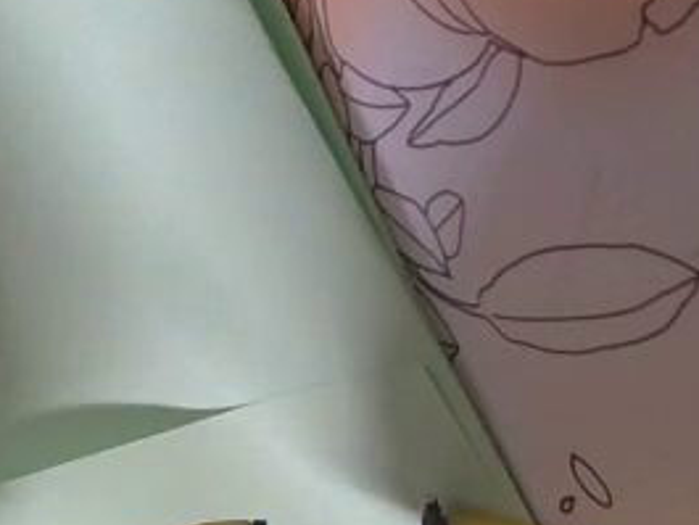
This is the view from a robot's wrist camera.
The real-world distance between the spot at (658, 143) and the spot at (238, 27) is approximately 0.041 m.
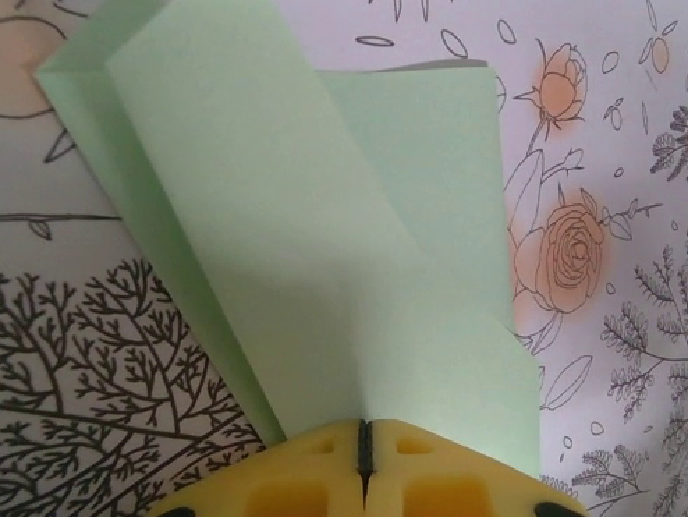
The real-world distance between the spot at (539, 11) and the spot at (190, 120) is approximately 0.083 m.
